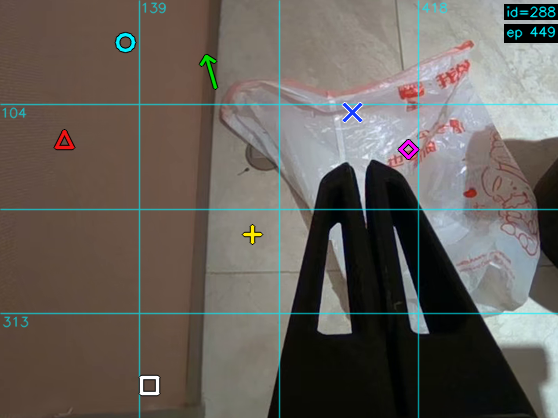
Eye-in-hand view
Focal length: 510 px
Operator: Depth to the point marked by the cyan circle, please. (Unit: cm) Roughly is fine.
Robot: 44 centimeters
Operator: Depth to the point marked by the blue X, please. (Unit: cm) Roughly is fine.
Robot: 76 centimeters
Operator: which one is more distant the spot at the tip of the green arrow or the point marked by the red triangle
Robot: the spot at the tip of the green arrow
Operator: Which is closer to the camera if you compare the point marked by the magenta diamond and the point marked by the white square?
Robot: the point marked by the white square
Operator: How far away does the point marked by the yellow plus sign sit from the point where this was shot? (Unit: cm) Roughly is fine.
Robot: 72 centimeters
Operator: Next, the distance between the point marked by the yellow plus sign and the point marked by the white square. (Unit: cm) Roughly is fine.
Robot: 29 centimeters
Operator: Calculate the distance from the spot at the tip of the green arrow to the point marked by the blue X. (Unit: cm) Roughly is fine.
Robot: 23 centimeters
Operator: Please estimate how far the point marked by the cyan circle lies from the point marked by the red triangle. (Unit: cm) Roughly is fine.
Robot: 14 centimeters
